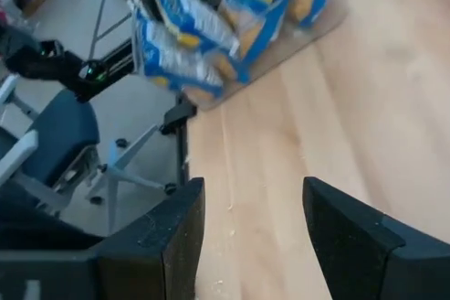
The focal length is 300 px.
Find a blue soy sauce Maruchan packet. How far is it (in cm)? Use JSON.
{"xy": [255, 3], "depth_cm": 35.3}
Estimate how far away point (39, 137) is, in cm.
139.8
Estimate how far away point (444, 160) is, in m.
0.237
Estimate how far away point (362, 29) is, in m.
0.328
